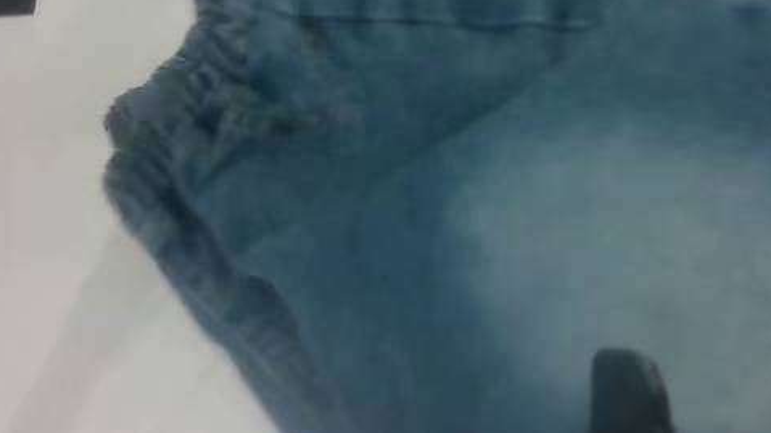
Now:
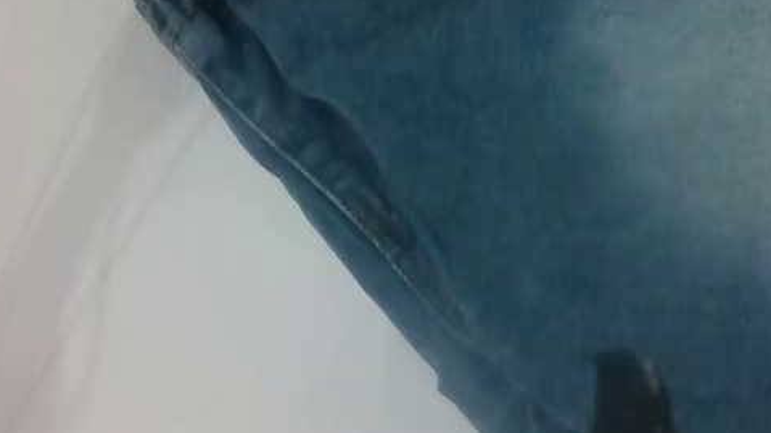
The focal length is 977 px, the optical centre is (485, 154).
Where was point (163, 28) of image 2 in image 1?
[127, 218]
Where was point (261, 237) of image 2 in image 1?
[215, 403]
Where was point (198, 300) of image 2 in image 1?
out of view
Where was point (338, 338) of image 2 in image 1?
out of view
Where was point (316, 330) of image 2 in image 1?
out of view
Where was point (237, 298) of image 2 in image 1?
out of view
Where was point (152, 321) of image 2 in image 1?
out of view
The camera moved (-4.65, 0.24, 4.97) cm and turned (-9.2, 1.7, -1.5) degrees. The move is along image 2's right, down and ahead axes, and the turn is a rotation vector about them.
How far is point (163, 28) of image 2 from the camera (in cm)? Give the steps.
Match in image 1: (127, 218)
Lens distortion: small
Corrected for the turn = (127, 218) rotated by (9.2, -1.7, 1.5) degrees = (93, 51)
Parallax in x = 93 − 163 = -70 px
Pixels from centre = 93 − 485 = -392 px
Depth = (focal length × move right − pixels from centre × move ahead) ÷ parallax = (977 × (-4.65) − (-392) × 4.97) ÷ (-70) = (-4543.05 − (-1948.24)) ÷ (-70) = -2594.81 ÷ (-70) = 37.1 cm
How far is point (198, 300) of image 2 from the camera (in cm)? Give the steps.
Match in image 1: out of view, so can't triangulate
Depth ≈ 43.3 cm
